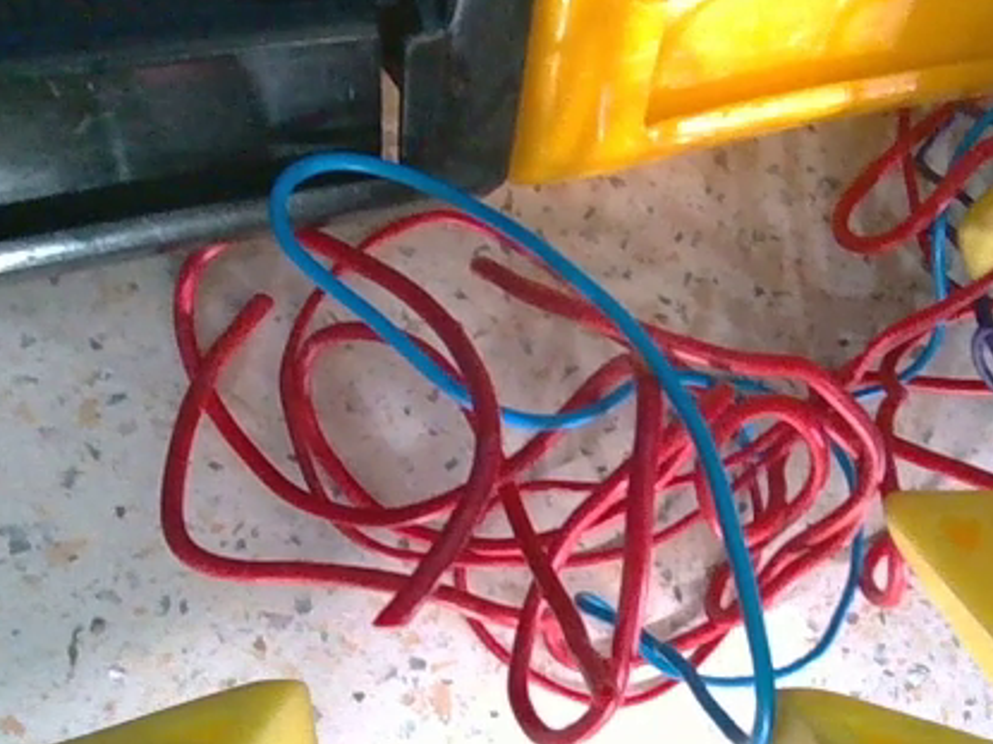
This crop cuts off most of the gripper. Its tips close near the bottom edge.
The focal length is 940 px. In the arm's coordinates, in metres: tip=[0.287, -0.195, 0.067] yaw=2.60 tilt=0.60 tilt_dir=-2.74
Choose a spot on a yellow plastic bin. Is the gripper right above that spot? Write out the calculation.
Yellow plastic bin: pixel (675, 41)
Where the gripper would land: (407, 616)
Error right in the image ~ 0.022 m
Error up in the image ~ 0.076 m
Image right, in the arm's axes = (cos(yaw), sin(yaw)) = (cos(2.60), sin(2.60)) = (-0.857, 0.516)
Image up, in the arm's axes = (-sin(yaw), cos(yaw)) = (-0.516, -0.857)
Move = error right * image right + error up * image up = 0.022 * (-0.857, 0.516) + 0.076 * (-0.516, -0.857) = (-0.058, -0.054) m
Target = tip + move = (0.287, -0.195) + (-0.058, -0.054) = (0.229, -0.249) m
Distance to move = sqrt((-0.058)**2 + (-0.054)**2) = 0.079 m
Lined up (within 0.02 m)? 0.079 >= 0.02, so no
